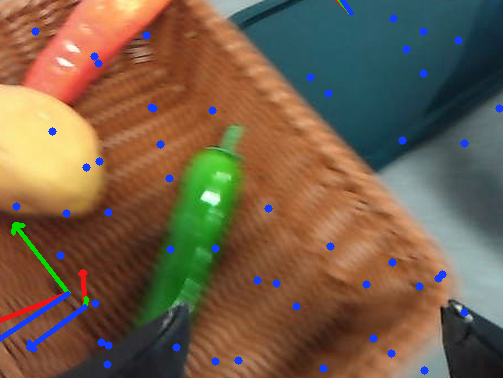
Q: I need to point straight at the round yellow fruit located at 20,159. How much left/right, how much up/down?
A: left 6.0 in, up 0.3 in
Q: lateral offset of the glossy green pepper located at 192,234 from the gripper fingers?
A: left 2.7 in
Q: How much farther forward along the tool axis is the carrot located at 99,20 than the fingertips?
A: 8.8 in
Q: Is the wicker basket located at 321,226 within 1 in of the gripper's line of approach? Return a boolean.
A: false
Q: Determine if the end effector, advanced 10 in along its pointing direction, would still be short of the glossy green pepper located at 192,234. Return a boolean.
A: false
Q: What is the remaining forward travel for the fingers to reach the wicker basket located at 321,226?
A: 6.7 in
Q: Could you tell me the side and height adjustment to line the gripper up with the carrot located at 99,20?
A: left 5.2 in, up 2.9 in
